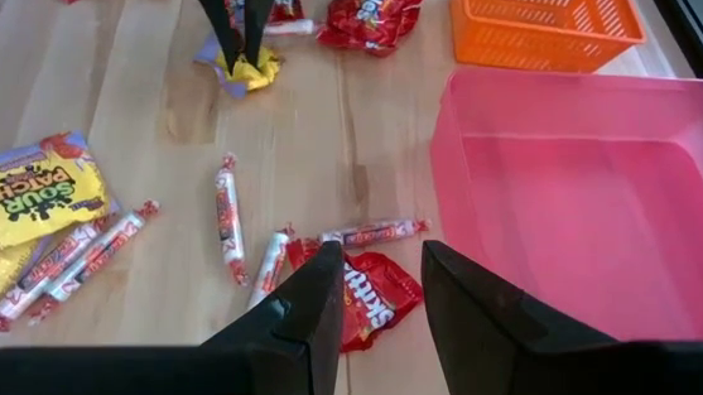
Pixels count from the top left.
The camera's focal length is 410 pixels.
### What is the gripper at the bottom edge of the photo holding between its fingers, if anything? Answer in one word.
Nothing

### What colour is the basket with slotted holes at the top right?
The slotted basket is orange.

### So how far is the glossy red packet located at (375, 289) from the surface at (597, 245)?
roughly 0.177 m

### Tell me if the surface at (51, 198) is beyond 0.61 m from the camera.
no

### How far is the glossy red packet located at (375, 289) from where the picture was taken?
0.248 m, roughly.

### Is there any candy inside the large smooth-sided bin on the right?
No, it looks empty.

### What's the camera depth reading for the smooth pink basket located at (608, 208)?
Estimated at 0.317 m.

